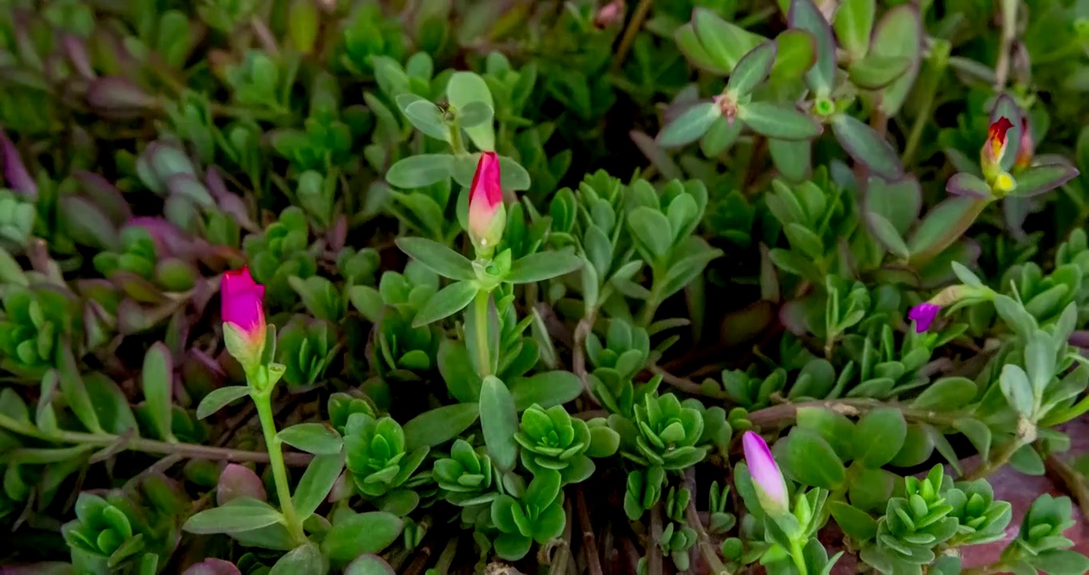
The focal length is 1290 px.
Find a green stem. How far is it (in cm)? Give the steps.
Location: (278, 465)
Endpoints: (259, 392), (298, 542)
Apparent size = sqrt((298 - 259)**2 + (542 - 392)**2) = 155 px
Real size ~ 2.9 cm
Depth = focal length * real size / apparent size = 1290 * 2.9 / 155 = 24.1 cm
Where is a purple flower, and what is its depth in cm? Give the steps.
Location: (765, 475)
Endpoints: (748, 431), (780, 514)
Apparent size = sqrt((780 - 748)**2 + (514 - 431)**2) = 89 px
Real size ~ 1.6 cm
Depth = focal length * real size / apparent size = 1290 * 1.6 / 89 = 23.2 cm
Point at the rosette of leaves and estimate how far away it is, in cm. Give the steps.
Location: (669, 236)
Endpoints: (648, 323), (670, 181)
Apparent size = sqrt((670 - 648)**2 + (323 - 181)**2) = 144 px
Real size ~ 3.3 cm
Depth = focal length * real size / apparent size = 1290 * 3.3 / 144 = 29.6 cm
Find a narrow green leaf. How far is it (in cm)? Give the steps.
Location: (499, 422)
Endpoints: (491, 376), (506, 470)
Apparent size = sqrt((506 - 491)**2 + (470 - 376)**2) = 95 px
Real size ~ 1.9 cm
Depth = focal length * real size / apparent size = 1290 * 1.9 / 95 = 25.8 cm
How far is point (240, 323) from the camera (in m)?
0.234
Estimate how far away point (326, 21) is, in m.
0.375
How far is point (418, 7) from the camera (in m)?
0.369
